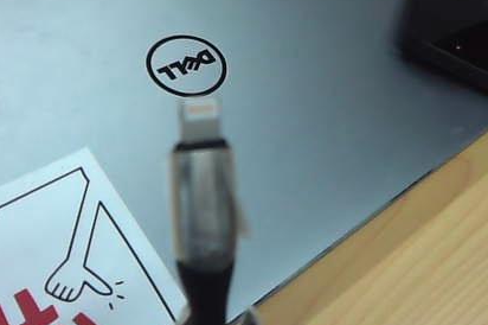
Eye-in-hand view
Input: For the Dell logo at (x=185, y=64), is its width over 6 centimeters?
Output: No.
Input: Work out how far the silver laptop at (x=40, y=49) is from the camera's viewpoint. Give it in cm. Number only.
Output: 25.5
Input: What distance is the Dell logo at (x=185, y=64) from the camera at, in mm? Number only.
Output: 271
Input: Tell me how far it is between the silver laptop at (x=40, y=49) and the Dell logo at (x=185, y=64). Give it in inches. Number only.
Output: 2.7
